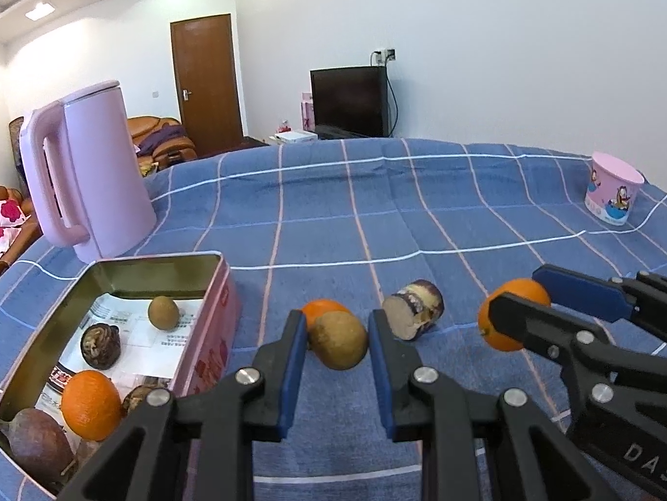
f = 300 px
1. Which way do you tap the brown kiwi, left or right in this view, to open the gap between it and the pink kettle?
right
2. If only the left half of the picture were blacked out, would the pink kettle be mostly blacked out too?
yes
3. Suppose a person claims the brown kiwi is closer to the lens than the pink kettle. Is that person right or wrong?
right
4. If I tell someone to run a cable straight from the camera to one object, which needs less cable, the pink kettle or the brown kiwi?
the brown kiwi
